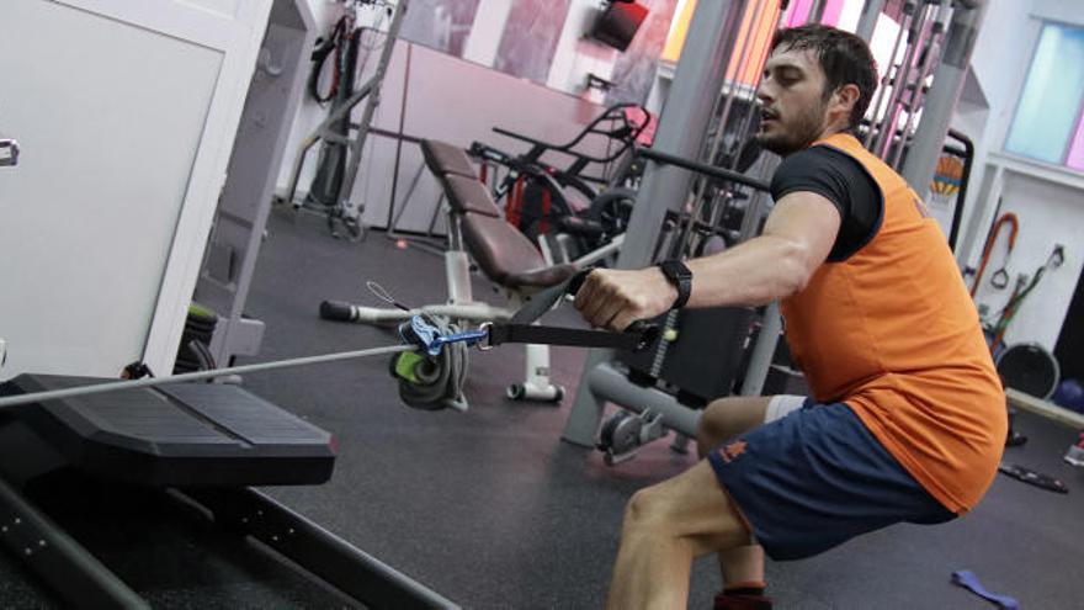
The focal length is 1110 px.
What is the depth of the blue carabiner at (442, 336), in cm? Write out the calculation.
Endpoints: (399, 326), (486, 339)
Actual size ≈ 11.8 cm
Apparent size = sqrt((486 - 399)^2 + (339 - 326)^2) = 88 px
Depth = focal length * actual size / apparent size = 1110 * 11.8 / 88 = 148.8 cm
